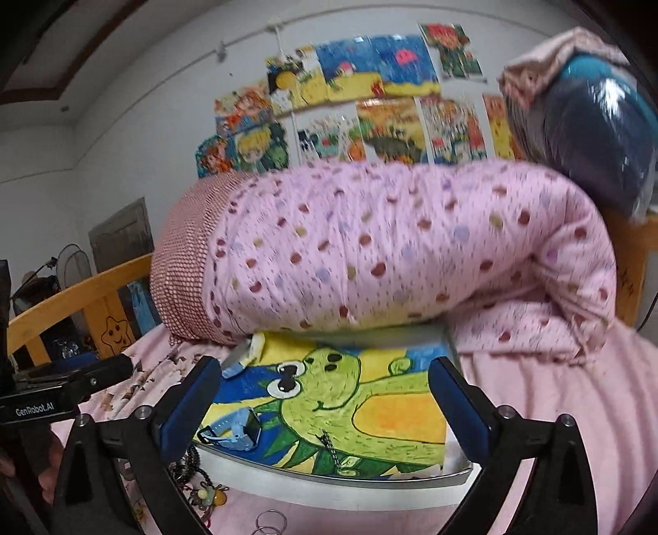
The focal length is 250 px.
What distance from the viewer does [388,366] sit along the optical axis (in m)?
0.35

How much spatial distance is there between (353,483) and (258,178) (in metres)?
0.59

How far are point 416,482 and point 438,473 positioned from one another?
2.2 centimetres

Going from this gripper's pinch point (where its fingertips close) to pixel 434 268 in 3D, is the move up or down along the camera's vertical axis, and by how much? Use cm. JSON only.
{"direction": "up", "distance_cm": 5.8}

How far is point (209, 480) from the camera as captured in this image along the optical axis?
0.652 ft

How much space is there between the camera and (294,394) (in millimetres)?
330

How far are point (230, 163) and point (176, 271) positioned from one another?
809 mm

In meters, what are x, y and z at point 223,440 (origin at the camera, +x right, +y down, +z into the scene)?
(-0.115, 0.173, 0.232)

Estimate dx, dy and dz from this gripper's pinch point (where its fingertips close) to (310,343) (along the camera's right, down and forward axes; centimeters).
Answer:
(-2.6, 6.0, 29.7)

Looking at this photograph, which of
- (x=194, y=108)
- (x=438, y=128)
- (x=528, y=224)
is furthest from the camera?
(x=194, y=108)

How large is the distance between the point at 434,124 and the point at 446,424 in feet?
3.48

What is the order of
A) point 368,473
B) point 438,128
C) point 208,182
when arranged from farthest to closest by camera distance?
point 438,128, point 208,182, point 368,473

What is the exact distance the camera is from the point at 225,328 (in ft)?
1.35

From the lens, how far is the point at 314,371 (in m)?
0.37

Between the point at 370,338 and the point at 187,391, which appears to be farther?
the point at 370,338

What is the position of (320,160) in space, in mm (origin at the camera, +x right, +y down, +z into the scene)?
(-15, -528, 959)

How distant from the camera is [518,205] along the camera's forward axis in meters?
0.22

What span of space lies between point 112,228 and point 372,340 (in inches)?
74.97

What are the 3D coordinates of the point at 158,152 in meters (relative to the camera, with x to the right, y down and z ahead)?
(-0.946, -0.768, 1.060)

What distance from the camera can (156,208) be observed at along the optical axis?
3.866ft

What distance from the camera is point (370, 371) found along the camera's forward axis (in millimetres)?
346

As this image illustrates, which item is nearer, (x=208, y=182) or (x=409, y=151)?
(x=208, y=182)

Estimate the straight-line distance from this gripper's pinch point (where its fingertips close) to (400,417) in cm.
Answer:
19.3

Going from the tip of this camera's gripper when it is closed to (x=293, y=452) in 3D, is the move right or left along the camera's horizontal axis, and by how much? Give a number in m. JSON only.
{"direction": "left", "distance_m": 0.036}

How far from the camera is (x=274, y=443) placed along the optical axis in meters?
0.25

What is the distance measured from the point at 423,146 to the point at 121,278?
3.727 ft
